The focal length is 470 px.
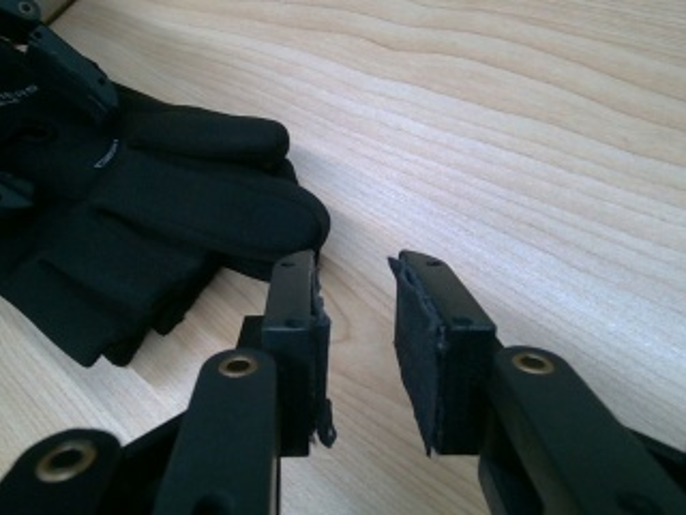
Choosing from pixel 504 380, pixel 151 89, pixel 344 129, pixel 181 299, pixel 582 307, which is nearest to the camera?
pixel 504 380

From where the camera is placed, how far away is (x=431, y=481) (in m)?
0.126

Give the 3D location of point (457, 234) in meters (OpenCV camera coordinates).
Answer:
(0.037, -0.007, 0.155)

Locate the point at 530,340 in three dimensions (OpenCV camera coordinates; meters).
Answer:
(0.054, 0.024, 0.137)

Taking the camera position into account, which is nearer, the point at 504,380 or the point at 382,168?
the point at 504,380

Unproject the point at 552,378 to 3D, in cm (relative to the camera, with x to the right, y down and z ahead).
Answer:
(3.0, 1.7, 6.8)

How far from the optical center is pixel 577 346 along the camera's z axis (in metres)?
0.134

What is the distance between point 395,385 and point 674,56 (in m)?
0.149

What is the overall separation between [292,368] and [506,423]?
3.3 cm

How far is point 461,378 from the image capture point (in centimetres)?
7.6

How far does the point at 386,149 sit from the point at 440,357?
11.5 cm

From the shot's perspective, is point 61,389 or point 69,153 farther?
point 69,153

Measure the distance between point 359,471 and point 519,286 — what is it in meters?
0.072

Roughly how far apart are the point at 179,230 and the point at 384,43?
119mm

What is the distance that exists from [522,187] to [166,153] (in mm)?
126

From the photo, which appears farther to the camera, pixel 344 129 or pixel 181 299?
pixel 344 129

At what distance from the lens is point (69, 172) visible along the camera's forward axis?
0.605 feet

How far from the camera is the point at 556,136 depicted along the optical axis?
0.164 m

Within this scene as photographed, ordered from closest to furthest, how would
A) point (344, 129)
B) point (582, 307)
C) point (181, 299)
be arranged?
point (582, 307)
point (181, 299)
point (344, 129)

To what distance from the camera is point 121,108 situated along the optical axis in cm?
19.6

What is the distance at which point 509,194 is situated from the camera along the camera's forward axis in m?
0.158

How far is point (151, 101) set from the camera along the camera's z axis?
0.201 m

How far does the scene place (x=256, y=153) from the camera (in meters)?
0.157
